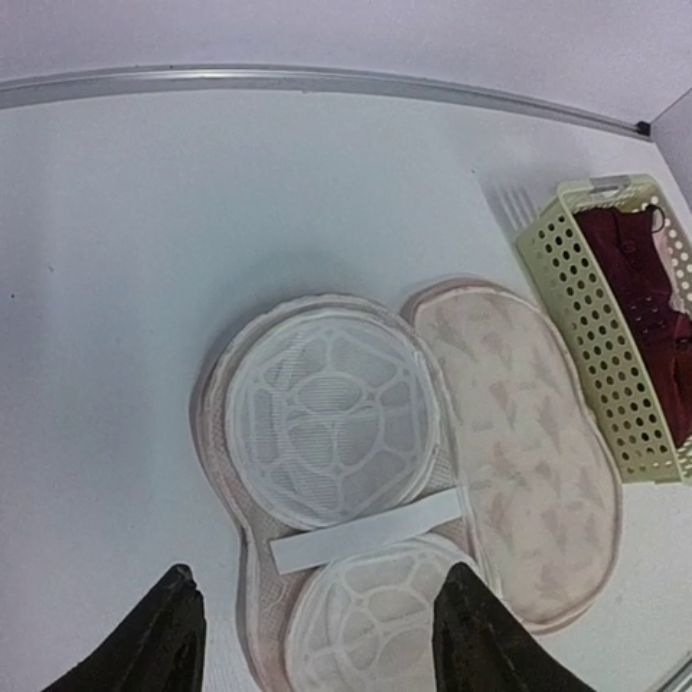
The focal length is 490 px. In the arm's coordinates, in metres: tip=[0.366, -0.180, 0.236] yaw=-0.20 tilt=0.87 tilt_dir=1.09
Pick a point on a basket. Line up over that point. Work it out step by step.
Basket: at (575, 294)
Going straight down, the gripper lands at: (213, 545)
Gap right in the picture ≈ 0.293 m
Gap up in the picture ≈ 0.200 m
Picture right, in the arm's axes = (cos(yaw), sin(yaw)) = (cos(-0.20), sin(-0.20)) = (0.980, -0.199)
Picture up, in the arm's axes = (-sin(yaw), cos(yaw)) = (0.199, 0.980)
Move = gap right · picture right + gap up · picture up = 0.293 · (0.980, -0.199) + 0.200 · (0.199, 0.980) = (0.327, 0.138) m
Target = tip + move = (0.366, -0.180) + (0.327, 0.138) = (0.693, -0.042) m
Distance to move = √(0.327² + 0.138²) = 0.355 m
Lined up before moving (within 0.02 m)? 0.355 ≥ 0.02, so no
